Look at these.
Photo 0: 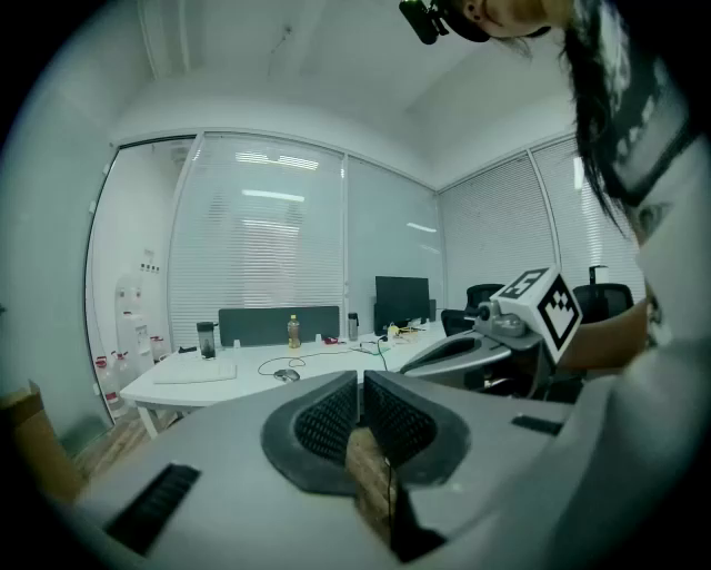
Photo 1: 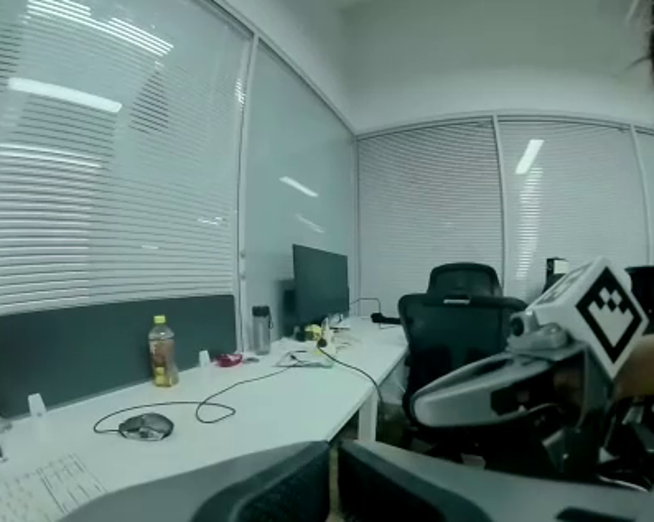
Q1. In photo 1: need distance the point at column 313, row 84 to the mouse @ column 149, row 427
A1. 6.7 ft.

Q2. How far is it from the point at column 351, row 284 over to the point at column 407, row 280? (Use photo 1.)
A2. 1.5 ft.

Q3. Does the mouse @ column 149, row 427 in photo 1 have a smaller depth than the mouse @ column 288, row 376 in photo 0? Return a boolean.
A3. True

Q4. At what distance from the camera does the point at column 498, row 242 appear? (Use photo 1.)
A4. 5.5 ft.

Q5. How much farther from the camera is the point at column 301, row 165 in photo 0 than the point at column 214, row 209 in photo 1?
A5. 0.8 ft.

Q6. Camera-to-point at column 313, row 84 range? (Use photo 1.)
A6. 5.4 ft.

